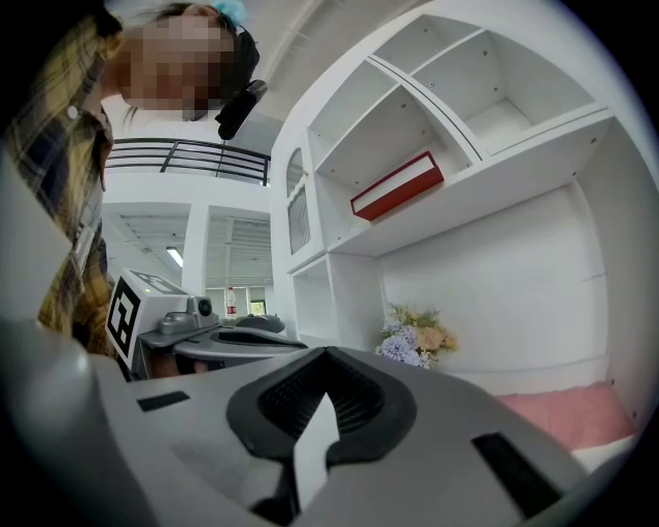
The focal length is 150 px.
Quick one: depth of the surface at (x=240, y=373)? Use a full sentence.
The surface at (x=240, y=373) is at a depth of 67 millimetres.
If you measured straight from the surface at (x=430, y=210) to the surface at (x=218, y=196) with a ruler, what would you get? Use a full sentence.
Between the surface at (x=430, y=210) and the surface at (x=218, y=196), the distance is 2223 millimetres.
Okay, how far behind the surface at (x=332, y=154) does the surface at (x=291, y=218) sit? Use a full sentence.
The range offset of the surface at (x=291, y=218) beyond the surface at (x=332, y=154) is 208 millimetres.
Tell me the distance from the camera to the surface at (x=430, y=210). Use a full sentence.
The surface at (x=430, y=210) is at a depth of 260 millimetres.
Ranking the surface at (x=258, y=197) and the surface at (x=218, y=196) by distance from the camera, which comes out farther? Use a full sentence.
Between the surface at (x=258, y=197) and the surface at (x=218, y=196), the one lying at greater depth is the surface at (x=258, y=197).
